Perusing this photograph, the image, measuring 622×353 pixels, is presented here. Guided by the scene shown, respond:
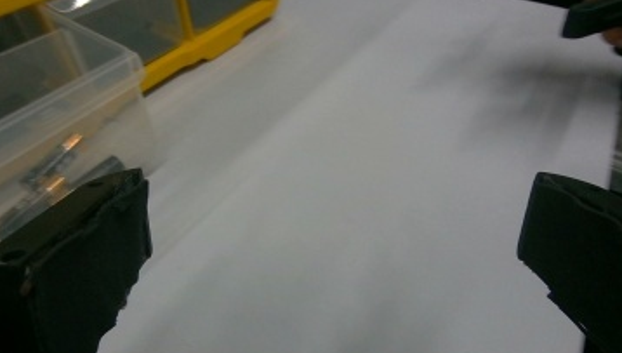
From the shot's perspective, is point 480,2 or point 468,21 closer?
point 468,21

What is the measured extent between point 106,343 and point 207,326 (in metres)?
0.05

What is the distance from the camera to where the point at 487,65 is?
1.312 feet

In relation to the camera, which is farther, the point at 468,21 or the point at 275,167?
the point at 468,21

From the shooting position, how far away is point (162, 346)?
0.20 metres

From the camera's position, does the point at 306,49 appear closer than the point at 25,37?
No

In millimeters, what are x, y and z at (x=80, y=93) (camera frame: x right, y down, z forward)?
(-121, -44, 193)

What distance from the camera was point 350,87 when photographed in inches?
14.41

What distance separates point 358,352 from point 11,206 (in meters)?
0.20

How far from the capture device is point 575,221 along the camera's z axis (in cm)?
7.5

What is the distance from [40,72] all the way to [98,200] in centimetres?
23.1

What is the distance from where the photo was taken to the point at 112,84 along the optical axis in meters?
0.21

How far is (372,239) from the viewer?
0.25 meters

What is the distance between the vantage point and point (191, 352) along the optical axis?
19.9cm

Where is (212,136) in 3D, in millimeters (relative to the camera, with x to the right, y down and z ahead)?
(-83, -34, 316)

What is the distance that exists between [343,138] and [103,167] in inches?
7.11

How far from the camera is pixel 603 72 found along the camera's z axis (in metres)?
0.40

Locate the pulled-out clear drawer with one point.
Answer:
[26,126]
